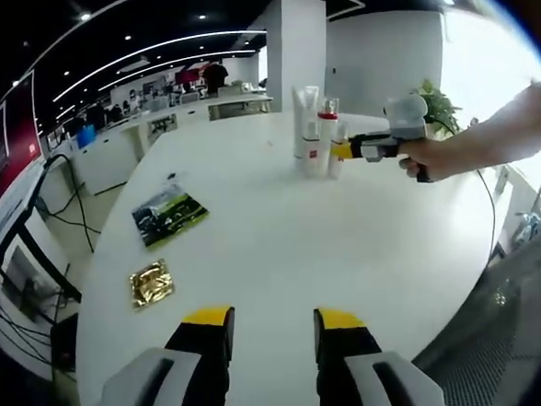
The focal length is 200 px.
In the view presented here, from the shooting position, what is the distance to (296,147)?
0.394 metres

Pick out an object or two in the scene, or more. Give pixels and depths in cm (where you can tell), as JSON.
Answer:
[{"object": "gold packet", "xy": [152, 284], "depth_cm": 19.9}, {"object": "tall white tube", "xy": [305, 118], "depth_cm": 35.4}, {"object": "red collar", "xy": [328, 115], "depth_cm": 36.7}, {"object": "potted plant", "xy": [439, 104]}, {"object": "green packet", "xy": [169, 214], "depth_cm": 31.2}, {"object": "small bottle", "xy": [335, 168], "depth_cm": 39.1}]

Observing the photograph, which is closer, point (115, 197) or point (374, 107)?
point (115, 197)

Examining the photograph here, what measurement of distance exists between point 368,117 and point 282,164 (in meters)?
1.117

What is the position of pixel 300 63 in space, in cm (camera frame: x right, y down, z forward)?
(39.3, -196.8, 217.9)

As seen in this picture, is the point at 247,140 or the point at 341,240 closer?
the point at 341,240

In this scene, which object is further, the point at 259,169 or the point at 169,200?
the point at 259,169

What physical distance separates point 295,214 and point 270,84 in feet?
9.640

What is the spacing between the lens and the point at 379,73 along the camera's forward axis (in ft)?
6.684

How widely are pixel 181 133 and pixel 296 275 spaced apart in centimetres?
87.9

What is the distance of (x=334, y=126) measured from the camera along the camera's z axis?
372 mm

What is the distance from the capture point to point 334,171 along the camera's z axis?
39.8 centimetres

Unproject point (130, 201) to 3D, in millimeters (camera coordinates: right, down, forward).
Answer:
(-327, -12, 368)

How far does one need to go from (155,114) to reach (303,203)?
2932mm

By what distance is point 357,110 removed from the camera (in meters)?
2.695

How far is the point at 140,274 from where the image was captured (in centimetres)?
21.0

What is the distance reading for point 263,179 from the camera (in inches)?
15.70

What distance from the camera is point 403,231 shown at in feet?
0.864
